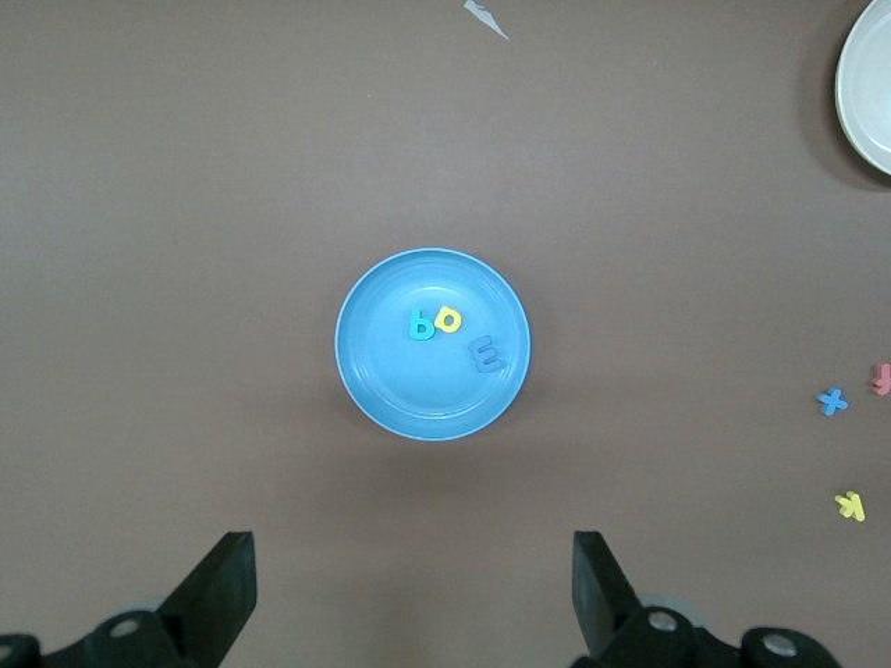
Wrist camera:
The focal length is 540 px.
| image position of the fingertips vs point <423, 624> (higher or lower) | higher |
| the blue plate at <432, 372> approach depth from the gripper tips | 0.403 meters |
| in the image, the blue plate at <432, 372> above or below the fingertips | above |
